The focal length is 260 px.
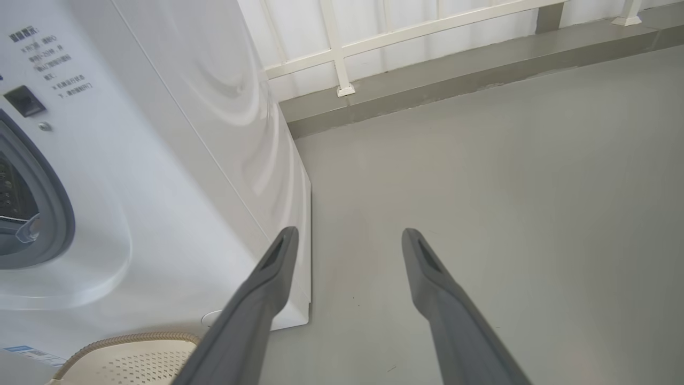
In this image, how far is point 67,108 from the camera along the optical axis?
7.41 inches

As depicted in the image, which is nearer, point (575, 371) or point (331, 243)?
point (575, 371)

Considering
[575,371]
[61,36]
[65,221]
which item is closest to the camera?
[61,36]

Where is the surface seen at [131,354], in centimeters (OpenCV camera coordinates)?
(-33.7, 26.4, 41.1)

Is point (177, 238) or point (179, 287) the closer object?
point (177, 238)

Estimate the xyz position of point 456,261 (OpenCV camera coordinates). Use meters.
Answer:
(0.213, 0.130, 0.488)

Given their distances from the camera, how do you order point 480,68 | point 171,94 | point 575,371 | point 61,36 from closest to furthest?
point 61,36 → point 171,94 → point 575,371 → point 480,68

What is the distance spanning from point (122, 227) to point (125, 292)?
0.132 meters

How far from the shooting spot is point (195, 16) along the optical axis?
1.000 feet

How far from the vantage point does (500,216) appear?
531 mm

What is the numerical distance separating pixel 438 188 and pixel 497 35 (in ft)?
2.751

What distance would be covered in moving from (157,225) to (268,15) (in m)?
0.879

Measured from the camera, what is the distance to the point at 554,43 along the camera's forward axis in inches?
36.03

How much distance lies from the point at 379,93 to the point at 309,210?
1.847 feet

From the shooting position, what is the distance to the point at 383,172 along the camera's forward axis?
2.425 feet

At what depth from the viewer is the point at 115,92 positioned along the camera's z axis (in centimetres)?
18.5

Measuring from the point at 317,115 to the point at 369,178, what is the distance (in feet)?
1.271

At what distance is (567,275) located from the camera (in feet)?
1.363

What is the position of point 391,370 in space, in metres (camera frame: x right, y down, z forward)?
(0.076, 0.265, 0.387)

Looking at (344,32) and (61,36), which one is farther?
(344,32)

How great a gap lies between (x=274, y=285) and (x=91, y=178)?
0.926ft

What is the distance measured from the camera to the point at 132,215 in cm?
26.0

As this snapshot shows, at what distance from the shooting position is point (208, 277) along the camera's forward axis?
0.338m
